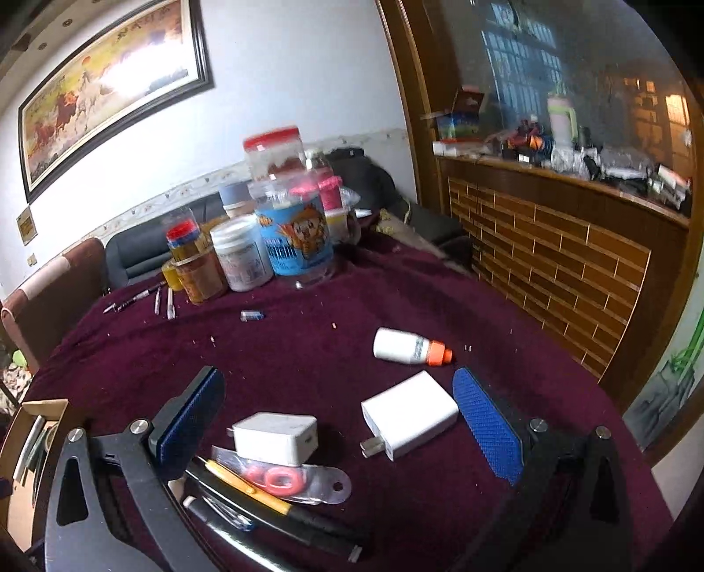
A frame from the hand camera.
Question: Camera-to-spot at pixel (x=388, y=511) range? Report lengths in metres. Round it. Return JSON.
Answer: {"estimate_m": 0.13}

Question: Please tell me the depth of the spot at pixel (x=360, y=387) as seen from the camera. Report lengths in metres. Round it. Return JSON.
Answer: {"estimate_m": 0.23}

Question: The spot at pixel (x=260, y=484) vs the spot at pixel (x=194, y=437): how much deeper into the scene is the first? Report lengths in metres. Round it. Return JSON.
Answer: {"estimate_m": 0.07}

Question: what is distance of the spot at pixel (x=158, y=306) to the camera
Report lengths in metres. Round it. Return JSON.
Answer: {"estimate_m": 0.45}

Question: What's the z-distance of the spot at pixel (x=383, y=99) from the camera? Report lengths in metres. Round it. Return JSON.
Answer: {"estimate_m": 1.43}

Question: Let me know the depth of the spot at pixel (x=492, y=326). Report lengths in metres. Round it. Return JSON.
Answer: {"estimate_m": 0.22}

